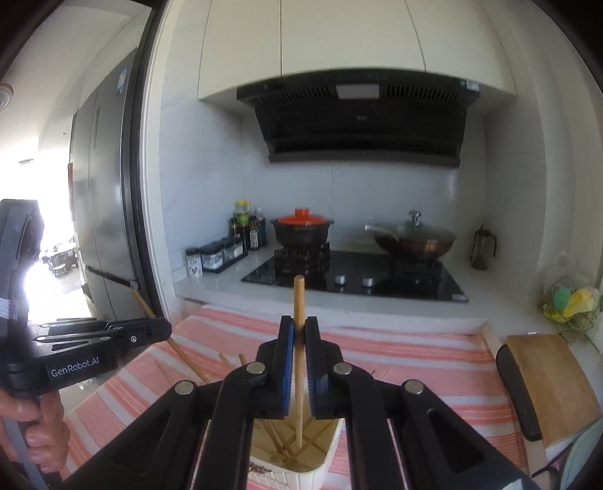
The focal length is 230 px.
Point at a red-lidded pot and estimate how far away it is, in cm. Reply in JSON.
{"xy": [298, 230], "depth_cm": 82.7}
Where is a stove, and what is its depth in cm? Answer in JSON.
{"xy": [419, 279], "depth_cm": 72.2}
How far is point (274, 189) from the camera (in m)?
1.164
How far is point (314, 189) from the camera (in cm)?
110.6
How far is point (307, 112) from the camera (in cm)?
81.8
